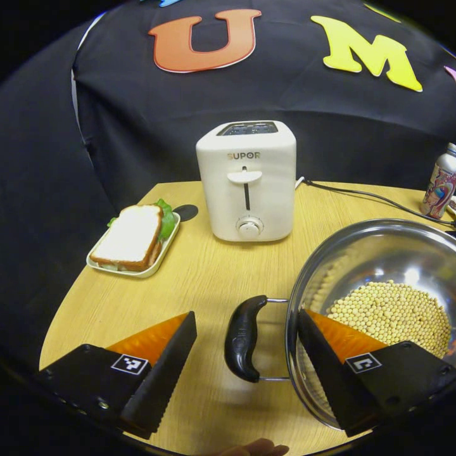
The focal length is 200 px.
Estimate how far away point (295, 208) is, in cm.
35.6
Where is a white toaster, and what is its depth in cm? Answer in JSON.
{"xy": [247, 149], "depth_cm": 19.5}
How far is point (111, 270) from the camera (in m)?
0.229
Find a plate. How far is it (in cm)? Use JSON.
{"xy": [149, 271], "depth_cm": 23.0}
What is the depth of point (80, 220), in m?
0.441
